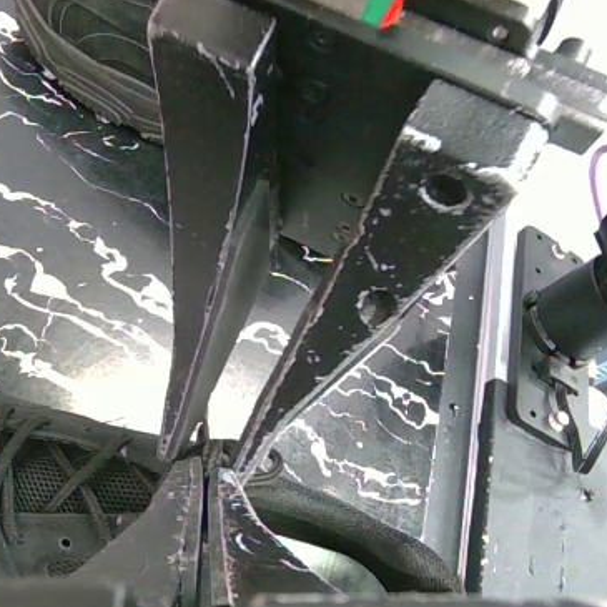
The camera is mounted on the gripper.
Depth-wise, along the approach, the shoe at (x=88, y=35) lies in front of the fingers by 0.318 meters.
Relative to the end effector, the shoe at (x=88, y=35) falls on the left.
